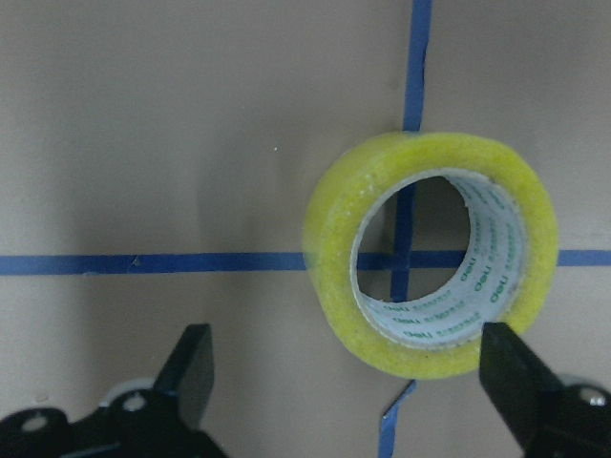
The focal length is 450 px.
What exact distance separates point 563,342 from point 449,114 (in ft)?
0.51

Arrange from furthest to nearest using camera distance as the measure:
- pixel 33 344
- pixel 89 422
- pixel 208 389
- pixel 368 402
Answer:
pixel 368 402 > pixel 33 344 > pixel 208 389 > pixel 89 422

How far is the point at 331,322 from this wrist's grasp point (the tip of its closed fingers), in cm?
3.2

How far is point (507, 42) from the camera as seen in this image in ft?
0.74

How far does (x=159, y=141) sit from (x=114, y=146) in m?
0.02

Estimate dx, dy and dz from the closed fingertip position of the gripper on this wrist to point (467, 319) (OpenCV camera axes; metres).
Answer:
(0.063, 0.006, 0.056)

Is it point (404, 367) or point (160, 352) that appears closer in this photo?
point (404, 367)

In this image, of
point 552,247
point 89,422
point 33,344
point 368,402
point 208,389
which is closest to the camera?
point 89,422

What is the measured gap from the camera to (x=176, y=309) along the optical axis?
9.10 inches

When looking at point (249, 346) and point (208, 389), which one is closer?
point (208, 389)

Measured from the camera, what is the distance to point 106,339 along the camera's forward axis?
229mm

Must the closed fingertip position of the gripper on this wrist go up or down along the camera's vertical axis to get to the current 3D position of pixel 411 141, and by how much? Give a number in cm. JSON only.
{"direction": "up", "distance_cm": 7.3}

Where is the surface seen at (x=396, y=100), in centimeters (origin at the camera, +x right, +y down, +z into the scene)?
(4.2, -6.4, 22.4)

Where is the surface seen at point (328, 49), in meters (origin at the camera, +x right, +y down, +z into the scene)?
(0.007, -0.086, 0.214)

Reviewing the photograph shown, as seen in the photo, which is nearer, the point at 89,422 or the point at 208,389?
the point at 89,422

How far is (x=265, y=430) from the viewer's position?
0.832ft

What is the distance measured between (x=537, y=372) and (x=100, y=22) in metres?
0.22

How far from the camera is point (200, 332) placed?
0.14 metres

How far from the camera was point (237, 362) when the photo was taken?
0.795ft

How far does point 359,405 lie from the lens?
0.26 meters

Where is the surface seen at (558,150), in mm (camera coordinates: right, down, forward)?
(133, -42, 242)

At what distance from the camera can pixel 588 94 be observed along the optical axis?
23.8 cm

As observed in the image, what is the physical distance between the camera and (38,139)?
0.20 m

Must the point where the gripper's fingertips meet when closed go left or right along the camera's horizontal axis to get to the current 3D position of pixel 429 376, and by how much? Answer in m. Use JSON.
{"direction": "right", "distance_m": 0.041}

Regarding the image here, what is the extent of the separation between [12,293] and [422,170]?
7.99 inches

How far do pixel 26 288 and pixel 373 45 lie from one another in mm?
208

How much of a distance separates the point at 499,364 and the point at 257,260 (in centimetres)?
13.4
